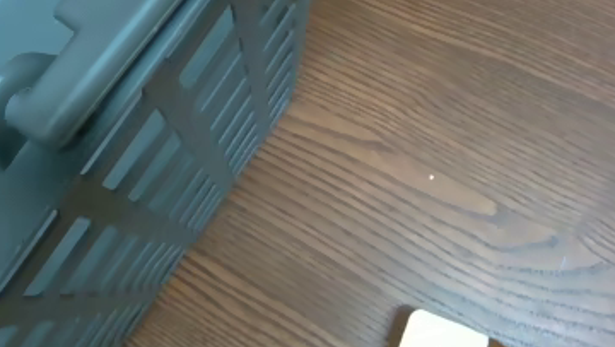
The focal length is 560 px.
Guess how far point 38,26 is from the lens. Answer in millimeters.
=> Roughly 377 mm.
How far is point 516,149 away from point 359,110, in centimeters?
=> Roughly 10.2 cm.
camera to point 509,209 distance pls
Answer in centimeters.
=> Roughly 35.9 cm.
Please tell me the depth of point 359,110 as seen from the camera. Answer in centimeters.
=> Roughly 37.7 cm.
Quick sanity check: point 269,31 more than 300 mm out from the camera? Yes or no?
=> No.
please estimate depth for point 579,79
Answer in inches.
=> Roughly 14.9 in.
